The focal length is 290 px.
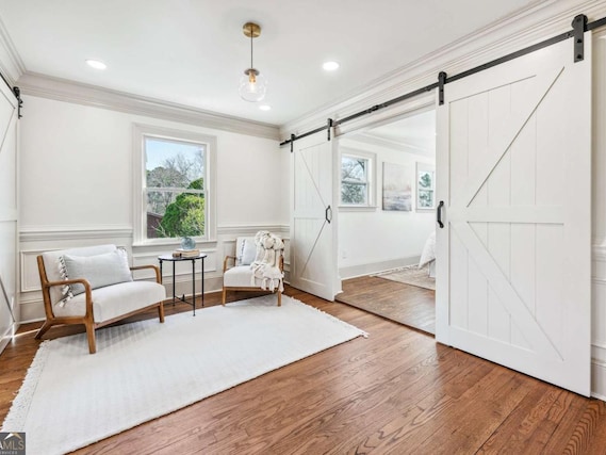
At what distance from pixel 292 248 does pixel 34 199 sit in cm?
319

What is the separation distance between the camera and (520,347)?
2180mm

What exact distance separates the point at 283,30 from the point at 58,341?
10.9 feet

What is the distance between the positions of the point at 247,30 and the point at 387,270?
15.5ft

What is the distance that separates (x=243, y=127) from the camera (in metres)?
4.52

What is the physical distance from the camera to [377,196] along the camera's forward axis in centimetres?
558

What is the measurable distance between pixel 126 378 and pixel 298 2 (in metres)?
2.88

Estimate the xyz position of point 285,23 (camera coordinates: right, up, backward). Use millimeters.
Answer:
(-132, 1554, -2240)

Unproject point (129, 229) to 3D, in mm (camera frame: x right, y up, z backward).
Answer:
(-2182, -27, -3647)

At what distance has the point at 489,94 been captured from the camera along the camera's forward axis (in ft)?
7.58

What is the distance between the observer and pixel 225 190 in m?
4.41

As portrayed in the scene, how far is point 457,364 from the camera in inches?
90.6

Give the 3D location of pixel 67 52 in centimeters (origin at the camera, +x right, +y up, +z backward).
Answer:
(-213, 158, -262)

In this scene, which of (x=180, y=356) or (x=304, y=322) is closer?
(x=180, y=356)

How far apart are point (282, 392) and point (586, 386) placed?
1917 millimetres

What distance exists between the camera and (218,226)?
14.3ft

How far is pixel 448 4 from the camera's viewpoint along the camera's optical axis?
2051mm

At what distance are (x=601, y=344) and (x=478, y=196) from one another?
1.20 metres

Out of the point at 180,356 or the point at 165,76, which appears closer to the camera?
the point at 180,356

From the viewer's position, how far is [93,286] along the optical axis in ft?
9.04

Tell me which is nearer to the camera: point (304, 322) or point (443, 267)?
point (443, 267)

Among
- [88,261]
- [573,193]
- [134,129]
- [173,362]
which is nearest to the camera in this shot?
[573,193]

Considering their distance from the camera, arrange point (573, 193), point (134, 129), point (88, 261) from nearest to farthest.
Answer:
point (573, 193) → point (88, 261) → point (134, 129)
